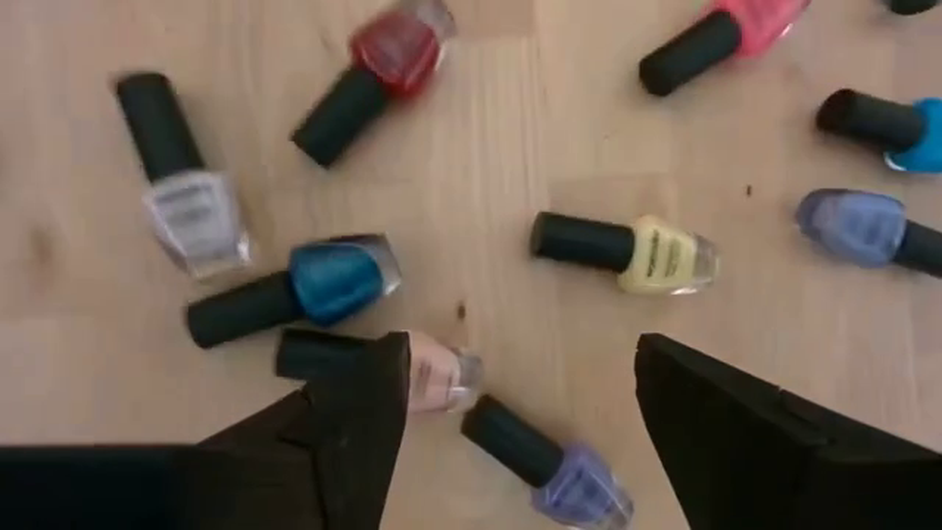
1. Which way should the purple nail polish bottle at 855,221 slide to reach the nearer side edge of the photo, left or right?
right
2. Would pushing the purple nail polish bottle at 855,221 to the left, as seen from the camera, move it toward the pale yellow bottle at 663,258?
yes
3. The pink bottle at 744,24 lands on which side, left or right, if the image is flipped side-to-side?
left
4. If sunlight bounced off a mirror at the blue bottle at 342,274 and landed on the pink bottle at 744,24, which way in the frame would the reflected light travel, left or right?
right
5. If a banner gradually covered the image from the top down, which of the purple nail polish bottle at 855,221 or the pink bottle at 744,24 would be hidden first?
the pink bottle
